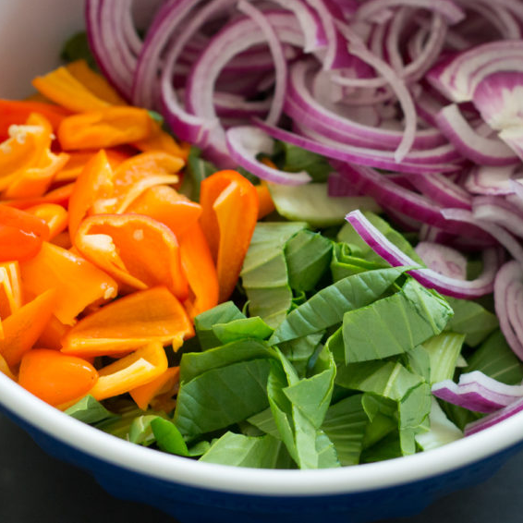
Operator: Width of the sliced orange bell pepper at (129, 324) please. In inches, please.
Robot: 0.5 inches.
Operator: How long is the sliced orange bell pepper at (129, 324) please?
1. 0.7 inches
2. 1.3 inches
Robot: 2
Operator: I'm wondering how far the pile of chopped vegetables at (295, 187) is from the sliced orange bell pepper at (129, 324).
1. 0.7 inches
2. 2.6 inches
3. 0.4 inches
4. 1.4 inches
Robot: 2
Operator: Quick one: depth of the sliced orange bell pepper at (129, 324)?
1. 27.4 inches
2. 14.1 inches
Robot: 2
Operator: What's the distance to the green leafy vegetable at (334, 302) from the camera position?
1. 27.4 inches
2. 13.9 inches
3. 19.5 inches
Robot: 2
